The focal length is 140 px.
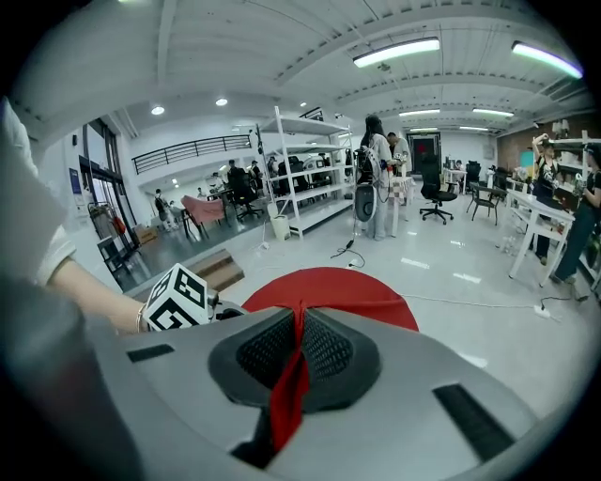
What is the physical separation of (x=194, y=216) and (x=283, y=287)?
2.56m

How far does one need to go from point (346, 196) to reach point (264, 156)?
2194mm

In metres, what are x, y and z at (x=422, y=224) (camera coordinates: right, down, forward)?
(1.919, -0.228, 1.886)

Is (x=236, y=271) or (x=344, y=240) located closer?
(x=236, y=271)

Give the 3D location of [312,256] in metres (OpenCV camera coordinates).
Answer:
(0.111, 0.222, 1.736)

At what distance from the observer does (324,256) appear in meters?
1.67

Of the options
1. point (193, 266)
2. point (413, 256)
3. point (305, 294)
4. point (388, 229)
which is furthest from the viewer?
point (388, 229)

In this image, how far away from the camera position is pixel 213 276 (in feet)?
4.88

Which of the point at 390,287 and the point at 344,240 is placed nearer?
the point at 390,287

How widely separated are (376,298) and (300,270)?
28.1 centimetres

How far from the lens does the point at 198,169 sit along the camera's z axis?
17.268 feet

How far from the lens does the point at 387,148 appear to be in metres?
1.23

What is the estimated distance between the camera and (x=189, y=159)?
482.6 cm

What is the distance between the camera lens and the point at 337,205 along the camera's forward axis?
292.3cm

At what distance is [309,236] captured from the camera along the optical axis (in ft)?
7.33

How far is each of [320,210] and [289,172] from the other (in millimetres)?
1131

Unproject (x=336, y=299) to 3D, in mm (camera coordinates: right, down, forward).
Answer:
(95, 173, 377)

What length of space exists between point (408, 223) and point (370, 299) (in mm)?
2293

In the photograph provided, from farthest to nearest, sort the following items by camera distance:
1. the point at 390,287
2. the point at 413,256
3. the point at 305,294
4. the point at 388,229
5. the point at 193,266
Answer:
the point at 388,229 > the point at 193,266 > the point at 413,256 > the point at 390,287 > the point at 305,294

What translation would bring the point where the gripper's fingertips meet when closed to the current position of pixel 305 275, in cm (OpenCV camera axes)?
(1.6, 8.2, 39.1)

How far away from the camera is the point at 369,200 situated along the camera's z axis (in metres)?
1.53

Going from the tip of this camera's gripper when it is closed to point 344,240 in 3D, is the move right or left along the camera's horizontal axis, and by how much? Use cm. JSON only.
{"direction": "right", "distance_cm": 57.9}

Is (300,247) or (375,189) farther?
(300,247)

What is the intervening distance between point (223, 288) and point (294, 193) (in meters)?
1.47

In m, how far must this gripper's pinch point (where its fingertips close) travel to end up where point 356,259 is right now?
1.53

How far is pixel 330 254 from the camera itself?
1.70 metres

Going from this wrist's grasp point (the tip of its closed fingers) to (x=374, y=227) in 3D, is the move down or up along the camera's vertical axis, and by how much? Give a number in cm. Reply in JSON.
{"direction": "up", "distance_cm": 19.2}
